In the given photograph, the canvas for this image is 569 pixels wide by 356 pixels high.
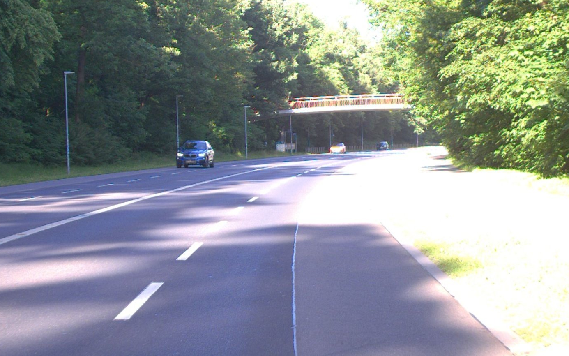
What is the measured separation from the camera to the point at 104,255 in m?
18.9

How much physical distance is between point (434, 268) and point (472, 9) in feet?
140

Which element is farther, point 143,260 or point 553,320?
point 143,260

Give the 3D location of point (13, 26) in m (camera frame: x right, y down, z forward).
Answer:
(-11.91, -6.63, 61.87)

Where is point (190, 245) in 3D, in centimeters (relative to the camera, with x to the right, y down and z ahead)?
(-138, 99, 2085)

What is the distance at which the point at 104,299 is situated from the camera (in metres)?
13.7

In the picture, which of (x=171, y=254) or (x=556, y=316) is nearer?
(x=556, y=316)

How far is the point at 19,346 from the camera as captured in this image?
10.7 m

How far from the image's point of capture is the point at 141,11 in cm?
7902

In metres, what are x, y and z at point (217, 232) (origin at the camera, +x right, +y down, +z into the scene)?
(-1.16, 0.92, 24.18)

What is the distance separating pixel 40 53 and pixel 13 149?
8604 mm

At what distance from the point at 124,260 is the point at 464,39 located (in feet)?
116

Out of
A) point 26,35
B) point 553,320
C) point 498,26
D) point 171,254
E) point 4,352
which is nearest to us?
point 4,352

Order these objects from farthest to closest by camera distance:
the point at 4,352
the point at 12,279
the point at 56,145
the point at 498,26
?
the point at 56,145 → the point at 498,26 → the point at 12,279 → the point at 4,352

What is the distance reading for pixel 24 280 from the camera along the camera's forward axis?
15492mm

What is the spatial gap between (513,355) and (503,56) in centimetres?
3700

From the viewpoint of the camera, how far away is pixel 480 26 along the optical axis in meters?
50.4

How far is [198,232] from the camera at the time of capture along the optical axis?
24.1 meters

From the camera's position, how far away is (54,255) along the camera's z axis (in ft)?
62.6

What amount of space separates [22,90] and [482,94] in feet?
102

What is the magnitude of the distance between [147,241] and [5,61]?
41.4 metres

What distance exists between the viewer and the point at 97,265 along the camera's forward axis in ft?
57.2

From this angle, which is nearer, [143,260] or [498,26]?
[143,260]
